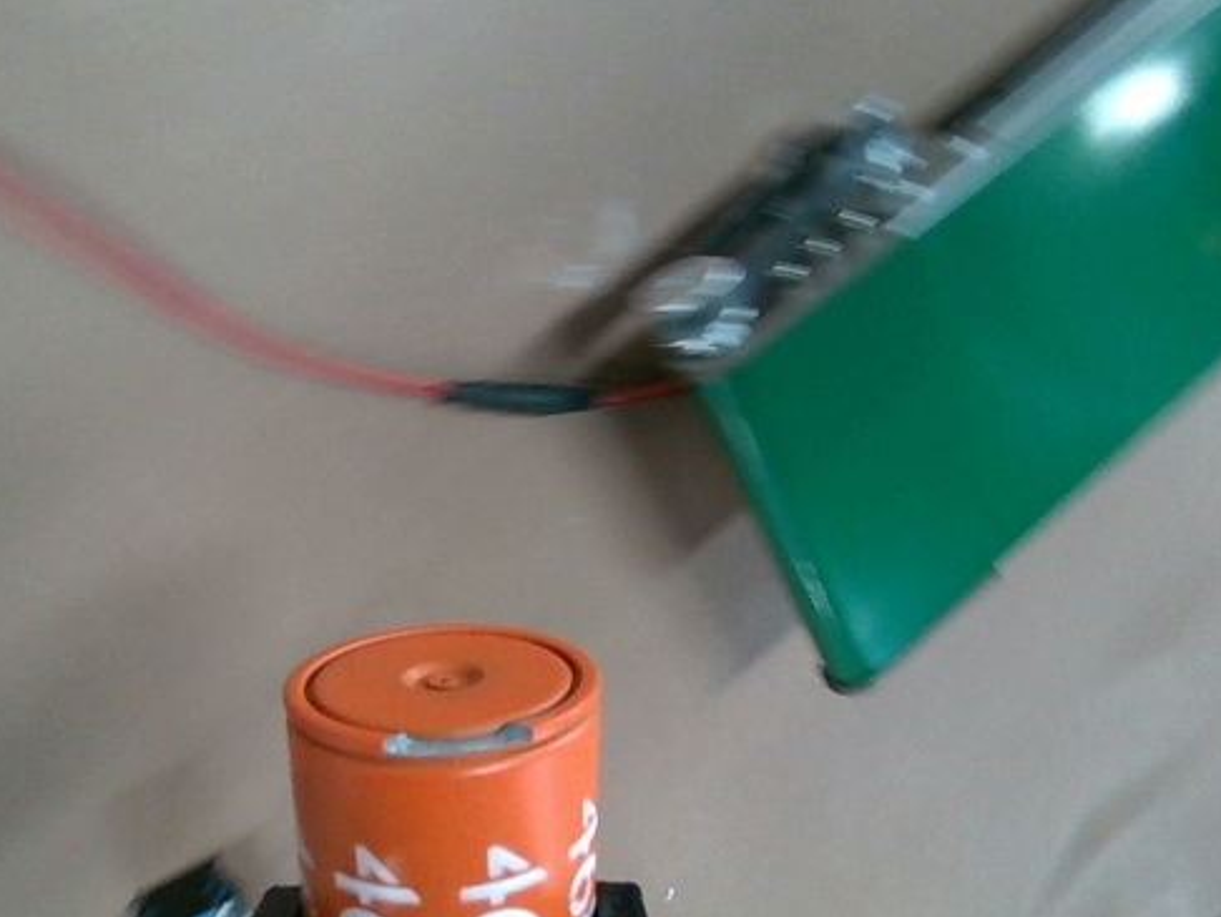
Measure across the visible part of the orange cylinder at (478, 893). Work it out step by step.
Real size ≈ 4.1 cm
Opposite edges: (305, 893), (594, 893)
Apparent size = 594 − 305 = 289 px
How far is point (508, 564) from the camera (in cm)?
36.9
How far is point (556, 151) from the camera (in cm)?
32.2
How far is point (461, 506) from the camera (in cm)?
35.2
